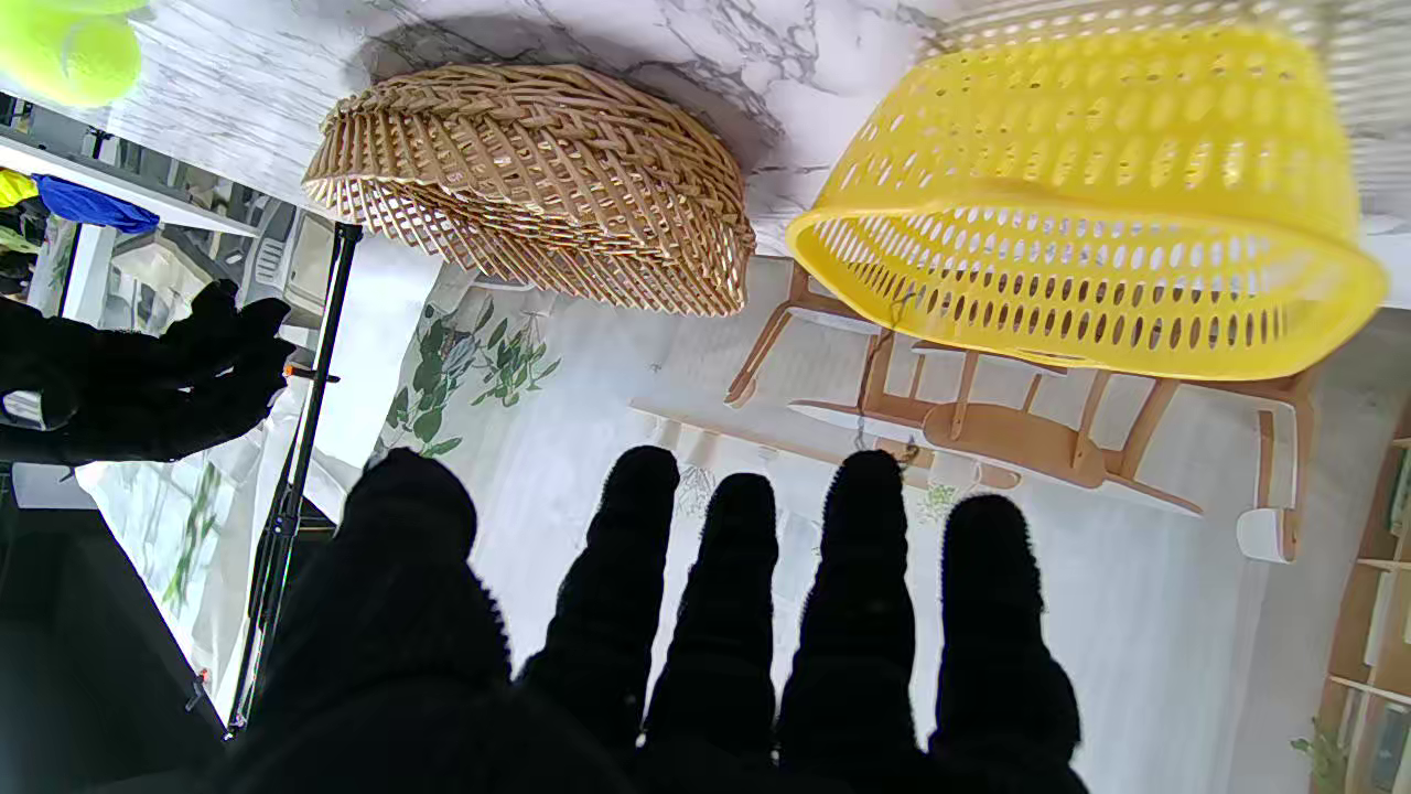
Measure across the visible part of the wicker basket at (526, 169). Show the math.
True span: about 24.0 cm
Edge pixels: (326, 122), (747, 221)
Span in pixels = sqrt((747 - 326)^2 + (221 - 122)^2) = 432 px
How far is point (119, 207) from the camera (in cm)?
151.9
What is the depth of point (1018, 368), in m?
0.641
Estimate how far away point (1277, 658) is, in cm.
54.0
